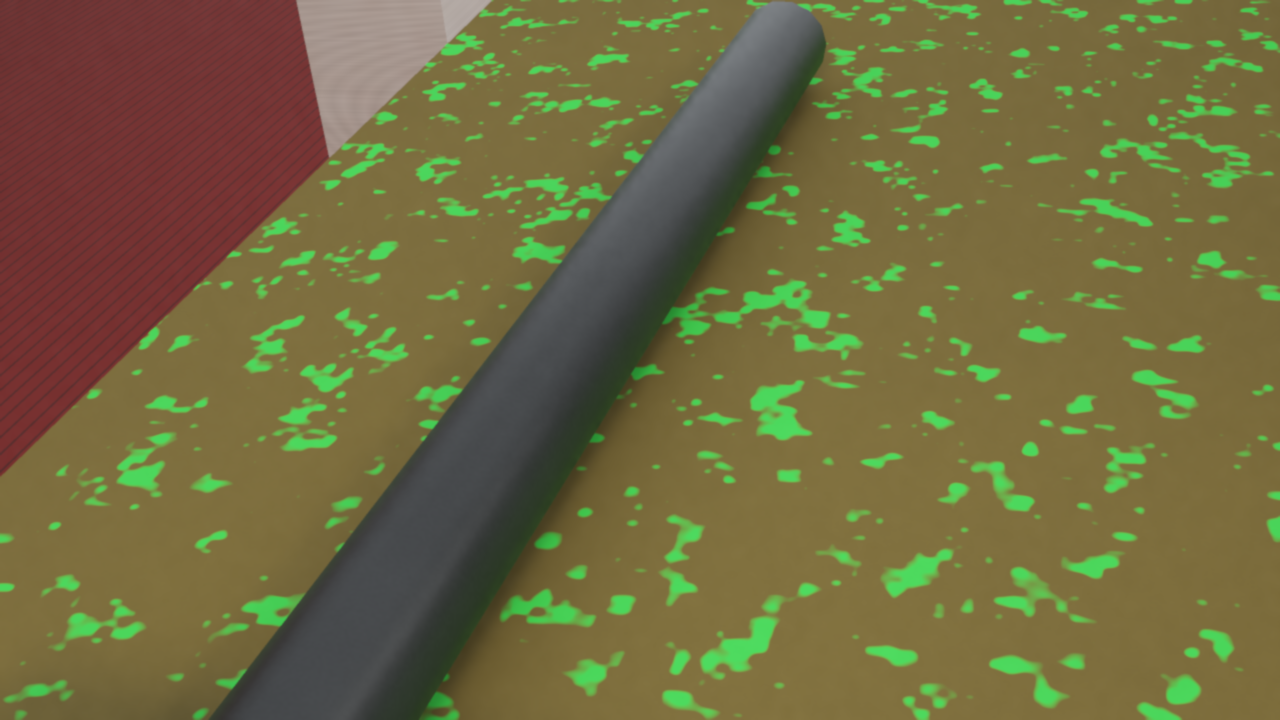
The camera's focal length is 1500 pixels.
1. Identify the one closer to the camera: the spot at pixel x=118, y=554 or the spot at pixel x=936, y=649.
the spot at pixel x=936, y=649
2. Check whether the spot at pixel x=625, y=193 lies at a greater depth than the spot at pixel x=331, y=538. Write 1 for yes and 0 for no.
1
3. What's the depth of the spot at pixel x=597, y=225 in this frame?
approx. 31.7 cm
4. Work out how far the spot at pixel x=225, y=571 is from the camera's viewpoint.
approx. 26.7 cm
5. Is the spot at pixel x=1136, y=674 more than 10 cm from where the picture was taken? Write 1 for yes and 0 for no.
1
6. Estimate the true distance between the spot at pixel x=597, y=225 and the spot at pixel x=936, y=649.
approx. 12.3 cm
